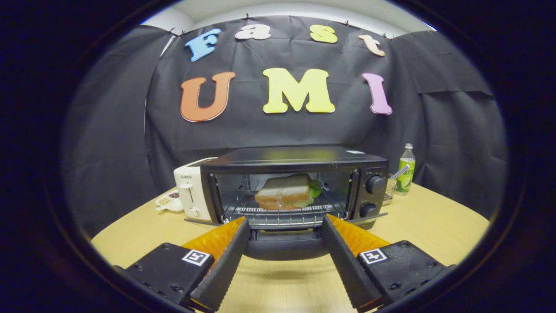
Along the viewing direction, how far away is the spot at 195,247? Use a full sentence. From the lens, the spot at 195,247 is about 7 cm away.
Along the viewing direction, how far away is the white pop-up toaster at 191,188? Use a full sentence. From the lens, the white pop-up toaster at 191,188 is about 30 cm away.
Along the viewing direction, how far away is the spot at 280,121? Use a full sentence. From the lens, the spot at 280,121 is about 65 cm away.
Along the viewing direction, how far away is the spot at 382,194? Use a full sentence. From the lens, the spot at 382,194 is about 22 cm away.
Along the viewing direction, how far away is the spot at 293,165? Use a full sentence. From the lens, the spot at 293,165 is about 22 cm away.
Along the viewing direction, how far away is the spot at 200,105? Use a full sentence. From the lens, the spot at 200,105 is about 62 cm away.
